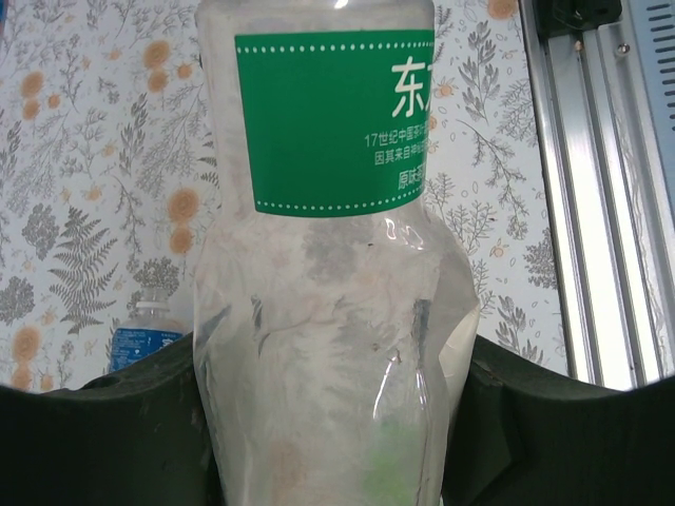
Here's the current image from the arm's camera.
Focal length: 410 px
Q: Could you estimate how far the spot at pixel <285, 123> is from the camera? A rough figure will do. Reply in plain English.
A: The camera sees the spot at pixel <285, 123> at a depth of 6 cm.
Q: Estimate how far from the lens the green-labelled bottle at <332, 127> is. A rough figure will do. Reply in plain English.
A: Looking through the camera, the green-labelled bottle at <332, 127> is about 6 cm away.
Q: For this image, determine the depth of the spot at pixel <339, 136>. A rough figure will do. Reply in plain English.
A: The distance between the lens and the spot at pixel <339, 136> is 6 cm.
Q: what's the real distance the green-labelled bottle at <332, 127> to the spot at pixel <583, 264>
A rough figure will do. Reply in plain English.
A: The green-labelled bottle at <332, 127> and the spot at pixel <583, 264> are 36 cm apart.
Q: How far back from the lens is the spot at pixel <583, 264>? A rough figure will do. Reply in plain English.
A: Measured from the camera, the spot at pixel <583, 264> is 35 cm away.
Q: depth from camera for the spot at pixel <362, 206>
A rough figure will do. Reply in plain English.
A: Judging by eye, the spot at pixel <362, 206> is 7 cm from the camera.
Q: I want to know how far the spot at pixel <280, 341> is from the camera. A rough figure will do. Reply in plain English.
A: The range from the camera to the spot at pixel <280, 341> is 7 cm.
